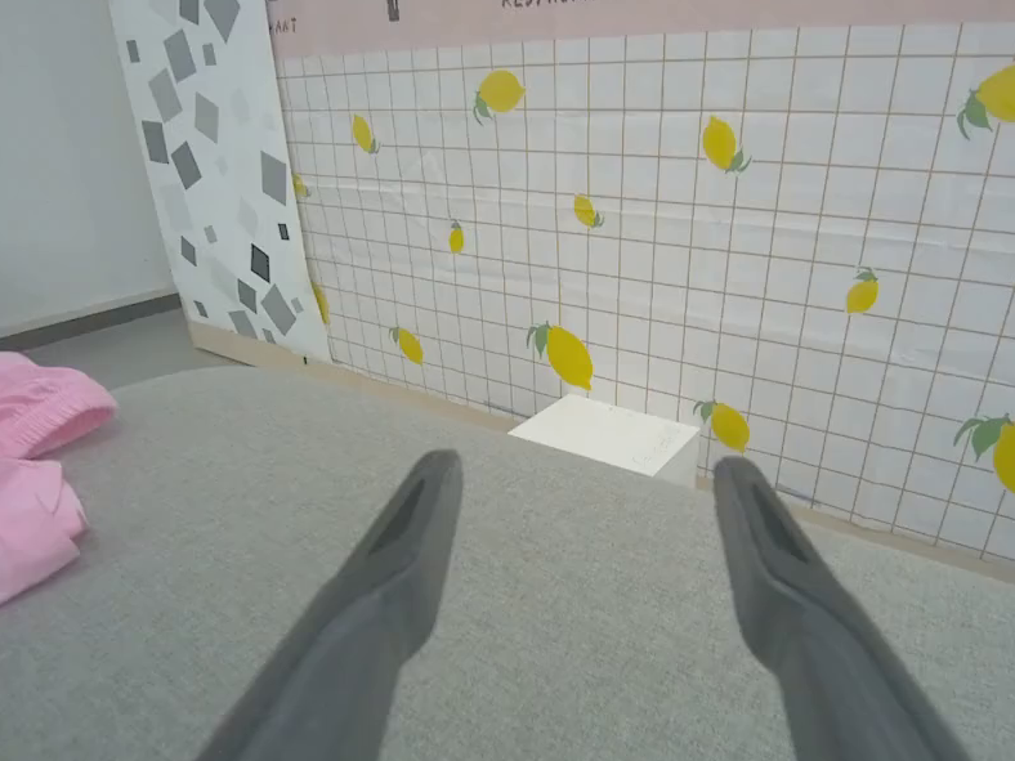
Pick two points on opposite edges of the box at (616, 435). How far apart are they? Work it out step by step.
Physical size ~ 23.6 cm
Endpoints: (537, 413), (699, 458)
Size in pixels = sqrt((699 - 537)**2 + (458 - 413)**2) = 168 px
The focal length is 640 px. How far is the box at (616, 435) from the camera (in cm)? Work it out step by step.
Distance = focal length * physical size / size in pixels = 640 * 23.6 / 168 = 89.9 cm
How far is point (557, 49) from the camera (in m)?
0.776
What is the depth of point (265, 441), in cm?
38.4
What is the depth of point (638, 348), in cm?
87.4
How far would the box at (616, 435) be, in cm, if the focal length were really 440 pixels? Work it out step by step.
Distance = focal length * physical size / size in pixels = 440 * 23.6 / 168 = 61.8 cm
